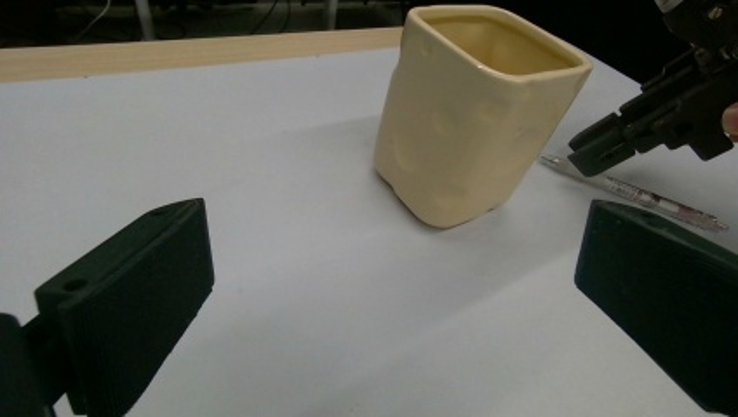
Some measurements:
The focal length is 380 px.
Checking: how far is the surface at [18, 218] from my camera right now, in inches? 7.9
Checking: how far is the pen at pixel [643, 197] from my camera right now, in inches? 11.9
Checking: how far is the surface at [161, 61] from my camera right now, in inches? 13.6
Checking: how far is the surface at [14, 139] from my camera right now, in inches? 9.3
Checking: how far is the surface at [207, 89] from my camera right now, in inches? 12.2
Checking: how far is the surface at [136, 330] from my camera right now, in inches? 2.5
